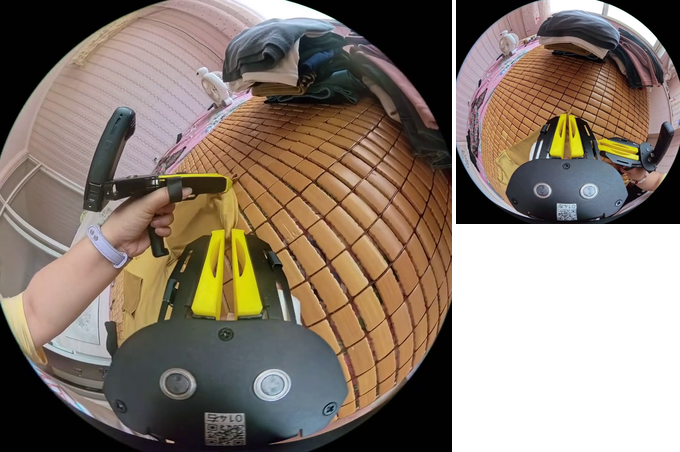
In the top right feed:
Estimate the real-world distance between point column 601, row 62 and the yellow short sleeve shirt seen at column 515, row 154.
520 mm.
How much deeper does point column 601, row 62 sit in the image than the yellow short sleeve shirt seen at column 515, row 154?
90 mm.
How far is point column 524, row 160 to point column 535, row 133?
102 mm.
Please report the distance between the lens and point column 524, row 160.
146 mm.
